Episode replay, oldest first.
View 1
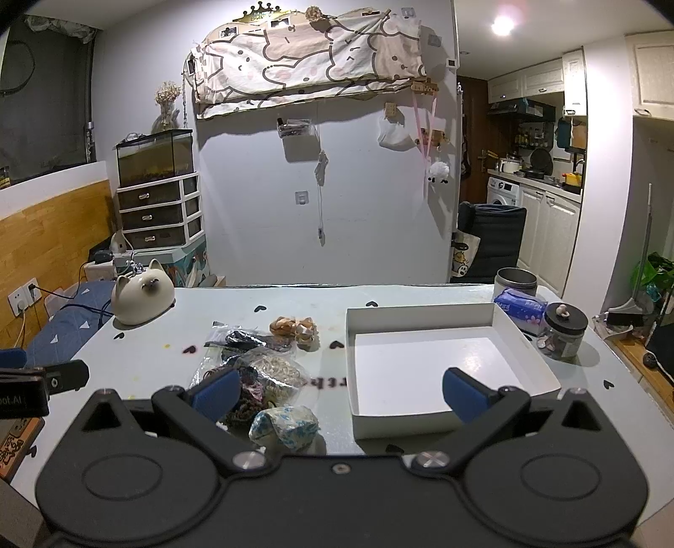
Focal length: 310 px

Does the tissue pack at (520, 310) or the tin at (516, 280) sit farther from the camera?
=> The tin.
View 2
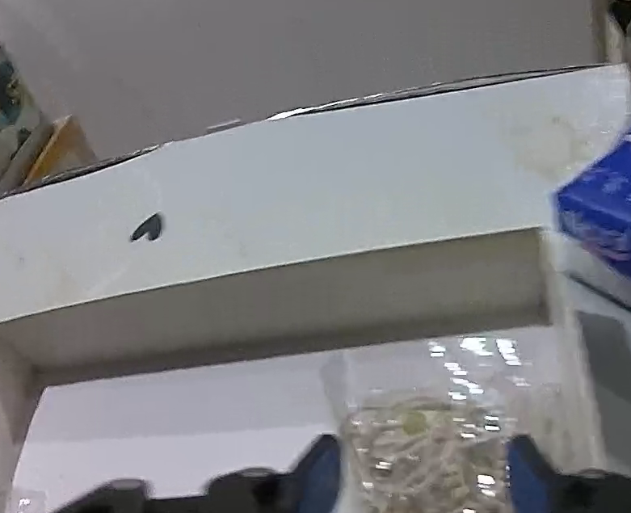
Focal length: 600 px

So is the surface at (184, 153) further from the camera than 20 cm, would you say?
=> Yes.
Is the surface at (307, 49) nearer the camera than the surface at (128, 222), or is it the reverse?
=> The surface at (128, 222).
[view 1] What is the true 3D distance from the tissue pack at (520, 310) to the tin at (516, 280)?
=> About 17.6 cm.
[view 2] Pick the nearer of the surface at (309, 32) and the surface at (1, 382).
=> The surface at (1, 382).
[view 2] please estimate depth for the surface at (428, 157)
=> About 35.5 cm.
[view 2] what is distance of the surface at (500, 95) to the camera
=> About 37.2 cm.
